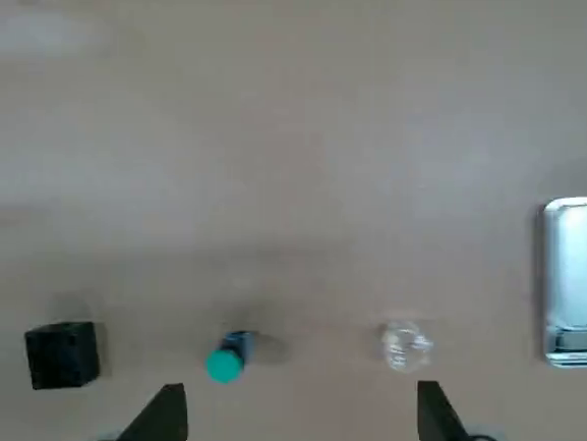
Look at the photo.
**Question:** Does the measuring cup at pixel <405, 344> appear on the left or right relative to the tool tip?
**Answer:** right

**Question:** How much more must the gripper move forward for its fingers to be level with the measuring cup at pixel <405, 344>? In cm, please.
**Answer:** 33.0 centimetres

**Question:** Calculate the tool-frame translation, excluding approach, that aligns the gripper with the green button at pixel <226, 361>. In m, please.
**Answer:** left by 0.103 metres / down by 0.103 metres

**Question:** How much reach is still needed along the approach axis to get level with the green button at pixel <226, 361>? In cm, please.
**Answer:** 26.6 centimetres

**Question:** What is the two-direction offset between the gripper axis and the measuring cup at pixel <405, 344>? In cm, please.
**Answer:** right by 10.6 centimetres / down by 10.8 centimetres

